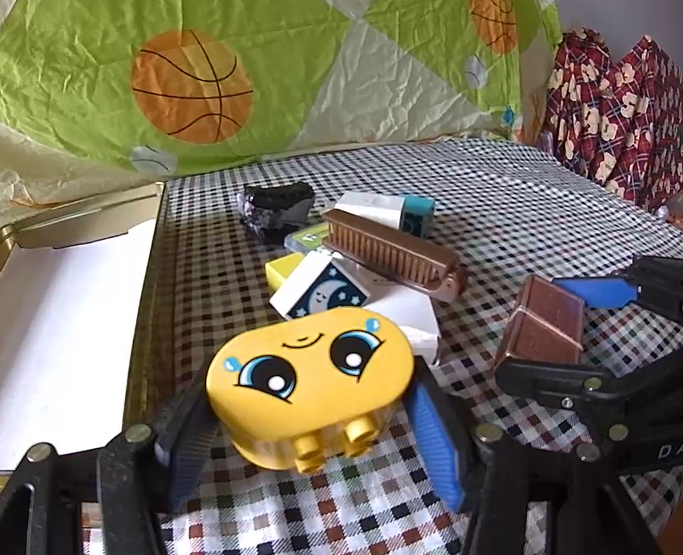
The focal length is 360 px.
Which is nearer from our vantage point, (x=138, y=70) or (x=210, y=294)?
(x=210, y=294)

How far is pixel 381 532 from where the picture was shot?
111 millimetres

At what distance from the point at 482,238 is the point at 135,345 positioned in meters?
0.287

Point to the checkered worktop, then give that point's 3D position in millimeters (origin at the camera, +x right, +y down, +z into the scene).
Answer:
(301,533), at (-13, 98, 110)

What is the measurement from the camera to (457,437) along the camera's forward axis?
77 mm

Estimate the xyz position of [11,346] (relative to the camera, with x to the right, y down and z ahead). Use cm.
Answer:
(-23.3, 5.1, 16.9)

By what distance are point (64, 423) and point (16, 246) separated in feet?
0.832

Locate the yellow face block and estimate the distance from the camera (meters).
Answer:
(309, 378), 0.097 meters

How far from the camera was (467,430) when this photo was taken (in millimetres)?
79

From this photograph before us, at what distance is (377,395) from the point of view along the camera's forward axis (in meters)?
0.094

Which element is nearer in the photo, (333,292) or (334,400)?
(334,400)

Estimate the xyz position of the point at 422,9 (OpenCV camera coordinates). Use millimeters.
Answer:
(140, -425, 442)

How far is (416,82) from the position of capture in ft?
1.659

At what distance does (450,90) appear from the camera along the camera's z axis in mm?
540

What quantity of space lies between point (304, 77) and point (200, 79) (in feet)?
0.461

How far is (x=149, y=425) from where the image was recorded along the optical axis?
74mm

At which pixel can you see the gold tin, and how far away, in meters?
(137, 340), 0.128 meters

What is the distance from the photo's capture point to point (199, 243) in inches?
11.81

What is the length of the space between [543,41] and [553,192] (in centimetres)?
50.4

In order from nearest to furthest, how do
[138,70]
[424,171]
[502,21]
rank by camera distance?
[138,70]
[424,171]
[502,21]
